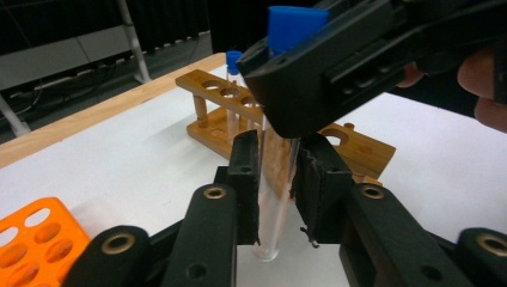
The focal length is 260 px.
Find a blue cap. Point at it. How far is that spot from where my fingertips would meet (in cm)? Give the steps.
Where the fingertips would meet: at (275, 161), depth: about 11.4 cm
Blue cap: at (294, 23), depth: about 7.4 cm
Forward = object depth - fingertip depth = 7.4 - 11.4 = -4.0 cm
Right of the fingertips: about 0.2 cm
Down from the fingertips: about -4.2 cm
Straight-line distance = sqrt(forward^2 + right^2 + down^2) = sqrt((-4.0)^2 + 0.2^2 + (-4.2)^2) = 5.8 cm
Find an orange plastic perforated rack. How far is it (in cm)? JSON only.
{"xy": [44, 240], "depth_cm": 19.5}
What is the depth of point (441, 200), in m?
0.27
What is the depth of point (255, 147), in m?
0.09
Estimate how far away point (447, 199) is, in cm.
26.9
